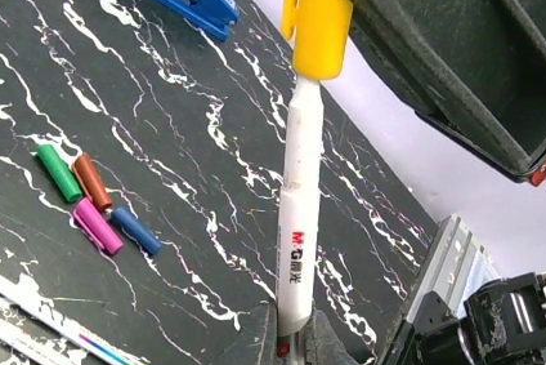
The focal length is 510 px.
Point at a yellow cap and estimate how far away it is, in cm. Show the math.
Location: (316, 5)
Edges: (283, 12), (352, 12)
Apparent size = 352 − 283 = 69 px
Physical size ≈ 1.4 cm
Distance = focal length × physical size ÷ apparent size = 510 × 1.4 ÷ 69 = 10.3 cm
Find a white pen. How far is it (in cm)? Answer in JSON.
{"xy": [30, 302], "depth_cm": 29.5}
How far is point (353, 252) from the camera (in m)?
0.546
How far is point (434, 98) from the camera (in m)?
0.125
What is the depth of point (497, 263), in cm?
76.5
